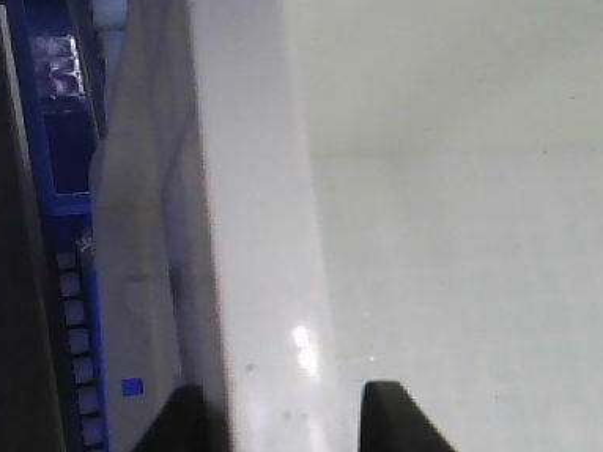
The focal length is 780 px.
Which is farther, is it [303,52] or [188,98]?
[303,52]

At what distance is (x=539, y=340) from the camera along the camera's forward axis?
0.338m

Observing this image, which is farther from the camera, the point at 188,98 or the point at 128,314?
the point at 128,314

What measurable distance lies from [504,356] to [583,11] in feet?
0.488

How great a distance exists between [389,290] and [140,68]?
0.218 metres

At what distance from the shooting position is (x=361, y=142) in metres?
0.330

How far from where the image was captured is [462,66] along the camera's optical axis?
0.284m

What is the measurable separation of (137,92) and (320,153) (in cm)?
20.2

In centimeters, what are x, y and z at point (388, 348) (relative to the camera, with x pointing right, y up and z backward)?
(3.8, -5.4, -33.8)

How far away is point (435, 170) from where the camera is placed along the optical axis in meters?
0.337

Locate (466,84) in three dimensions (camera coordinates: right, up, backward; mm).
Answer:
(62, 54, -296)

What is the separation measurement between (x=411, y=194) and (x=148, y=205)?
16.6 centimetres

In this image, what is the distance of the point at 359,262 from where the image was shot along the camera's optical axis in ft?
1.139

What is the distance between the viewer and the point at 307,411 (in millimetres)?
96

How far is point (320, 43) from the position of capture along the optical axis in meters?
0.256

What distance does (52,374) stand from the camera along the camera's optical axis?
1.085ft

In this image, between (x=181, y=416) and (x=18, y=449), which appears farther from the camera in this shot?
(x=18, y=449)

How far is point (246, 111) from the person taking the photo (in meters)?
0.107

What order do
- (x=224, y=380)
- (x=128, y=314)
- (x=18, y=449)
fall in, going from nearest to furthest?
1. (x=224, y=380)
2. (x=128, y=314)
3. (x=18, y=449)

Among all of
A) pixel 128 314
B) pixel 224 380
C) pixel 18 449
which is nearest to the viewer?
pixel 224 380

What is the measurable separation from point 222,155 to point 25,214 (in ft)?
0.863

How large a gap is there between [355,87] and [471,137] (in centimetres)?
5.4

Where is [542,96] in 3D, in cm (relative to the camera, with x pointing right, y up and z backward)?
(8.9, 4.8, -29.0)
